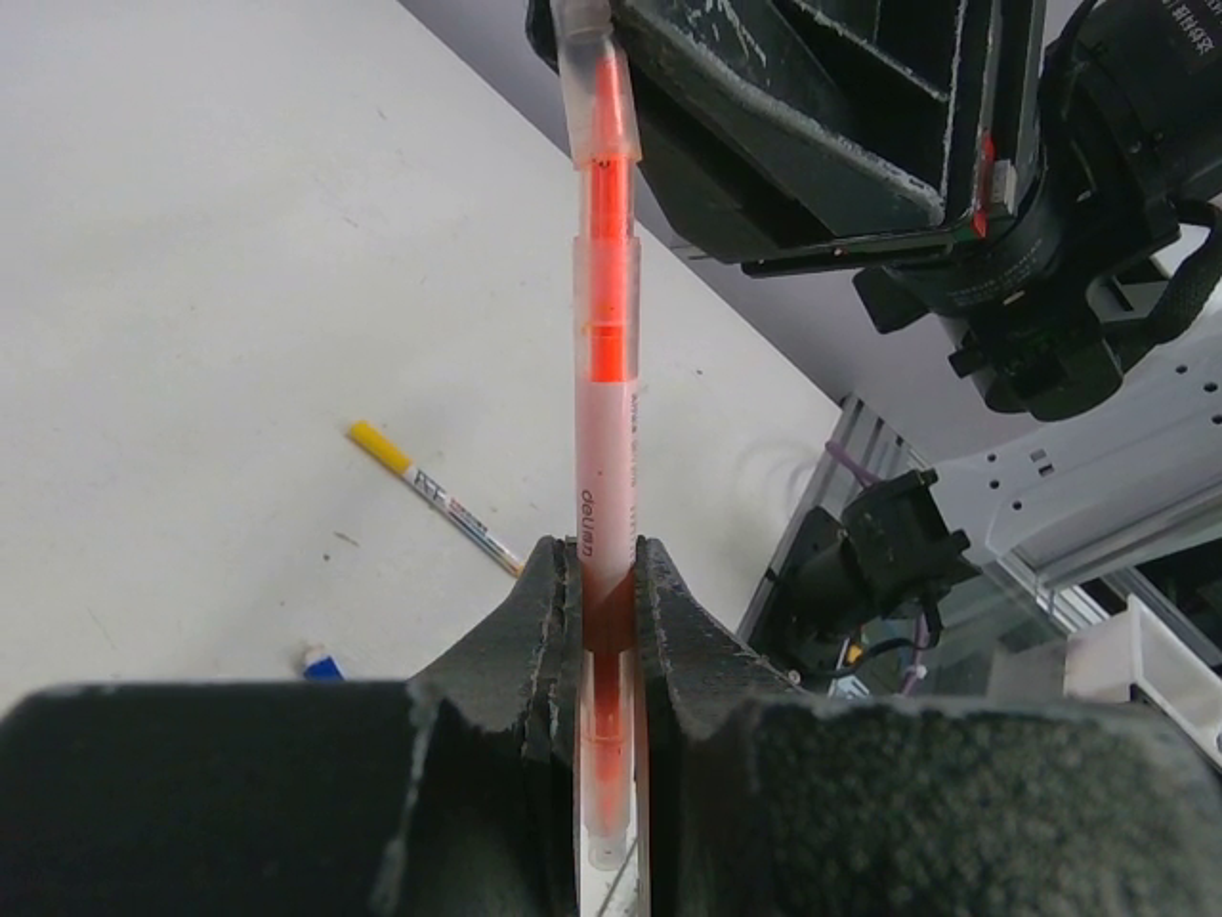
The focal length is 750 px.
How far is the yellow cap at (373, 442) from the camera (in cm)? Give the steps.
Physical span ≈ 4.2 cm
Edges: (353, 425), (406, 469)
Span in pixels = √((406 − 353)² + (469 − 425)²) = 69 px
Distance from the camera = focal length × physical span ÷ span in pixels = 750 × 4.2 ÷ 69 = 45.7 cm
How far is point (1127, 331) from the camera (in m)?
0.264
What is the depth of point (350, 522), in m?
0.428
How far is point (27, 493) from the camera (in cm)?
35.0
